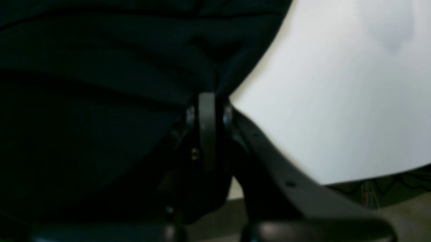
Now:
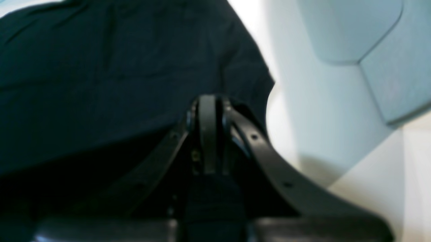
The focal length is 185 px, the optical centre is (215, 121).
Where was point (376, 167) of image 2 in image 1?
out of view
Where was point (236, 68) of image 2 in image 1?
out of view
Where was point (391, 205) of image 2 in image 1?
out of view
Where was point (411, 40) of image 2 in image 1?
out of view
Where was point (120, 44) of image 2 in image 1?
out of view
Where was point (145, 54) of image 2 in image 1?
out of view
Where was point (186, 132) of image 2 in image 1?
on the gripper
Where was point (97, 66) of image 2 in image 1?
out of view
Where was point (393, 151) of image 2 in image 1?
out of view
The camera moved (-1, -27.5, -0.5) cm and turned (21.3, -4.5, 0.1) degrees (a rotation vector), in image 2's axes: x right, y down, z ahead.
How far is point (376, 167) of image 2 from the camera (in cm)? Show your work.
In image 1: out of view, so can't triangulate
Estimated depth ≈ 22.6 cm
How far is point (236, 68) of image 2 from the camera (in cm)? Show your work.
In image 1: out of view, so can't triangulate
Estimated depth ≈ 27.2 cm
